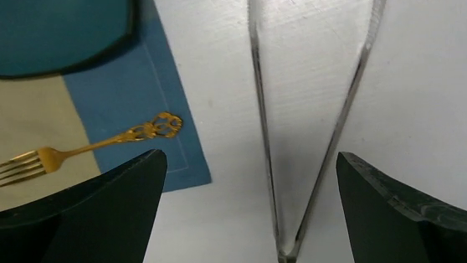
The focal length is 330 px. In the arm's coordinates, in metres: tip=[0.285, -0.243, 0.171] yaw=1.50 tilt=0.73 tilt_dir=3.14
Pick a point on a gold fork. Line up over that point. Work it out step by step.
Gold fork: at (45, 160)
Spot straight below the gripper: (268, 113)
Error right in the image ≈ -0.229 m
Error up in the image ≈ -0.051 m
Image right, in the arm's axes = (cos(yaw), sin(yaw)) = (cos(1.50), sin(1.50)) = (0.071, 0.997)
Image up, in the arm's axes = (-sin(yaw), cos(yaw)) = (-0.997, 0.071)
Move = error right × image right + error up × image up = -0.229 × (0.071, 0.997) + (-0.051) × (-0.997, 0.071) = (0.035, -0.232) m
Goal = tip + move = (0.285, -0.243) + (0.035, -0.232) = (0.320, -0.475) m
Length of the move = √(0.035² + (-0.232)²) = 0.235 m
Lined up before moving (within 0.02 m)? 0.235 ≥ 0.02, so no
